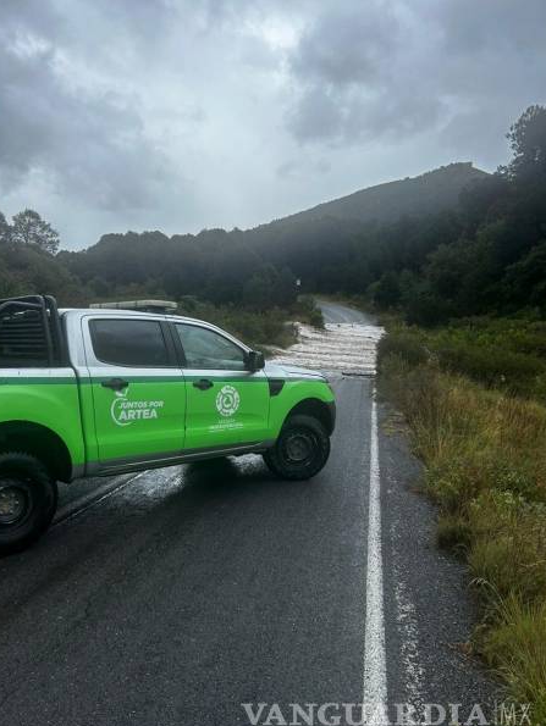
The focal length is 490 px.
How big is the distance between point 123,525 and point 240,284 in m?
68.9

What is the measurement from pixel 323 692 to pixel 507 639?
1103 millimetres

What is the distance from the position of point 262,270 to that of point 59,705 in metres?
73.0

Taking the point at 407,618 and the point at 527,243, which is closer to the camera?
the point at 407,618

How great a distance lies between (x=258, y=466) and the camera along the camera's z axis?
21.4 ft

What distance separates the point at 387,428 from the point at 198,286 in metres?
68.9

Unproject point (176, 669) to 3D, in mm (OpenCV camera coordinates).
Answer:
(-533, 1693, 2680)

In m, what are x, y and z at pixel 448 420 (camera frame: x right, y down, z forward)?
(2.78, 0.91, 7.83)

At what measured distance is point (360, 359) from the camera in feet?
82.7

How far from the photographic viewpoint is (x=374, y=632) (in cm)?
305

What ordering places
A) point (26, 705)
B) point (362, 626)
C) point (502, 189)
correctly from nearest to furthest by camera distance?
point (26, 705) → point (362, 626) → point (502, 189)

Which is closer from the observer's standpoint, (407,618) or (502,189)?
(407,618)

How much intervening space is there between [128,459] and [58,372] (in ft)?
3.20

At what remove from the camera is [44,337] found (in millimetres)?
4035

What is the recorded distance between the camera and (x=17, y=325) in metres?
4.24

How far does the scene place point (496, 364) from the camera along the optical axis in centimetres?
1360

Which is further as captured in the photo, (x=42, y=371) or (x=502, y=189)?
(x=502, y=189)

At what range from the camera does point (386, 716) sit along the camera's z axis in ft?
7.93

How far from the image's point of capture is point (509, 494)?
4812mm

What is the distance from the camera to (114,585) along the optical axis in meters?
3.52

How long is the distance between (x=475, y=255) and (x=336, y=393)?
4908cm

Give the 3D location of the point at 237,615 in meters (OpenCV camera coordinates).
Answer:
(-0.23, 1.66, 3.19)

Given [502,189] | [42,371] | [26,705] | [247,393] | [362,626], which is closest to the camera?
[26,705]
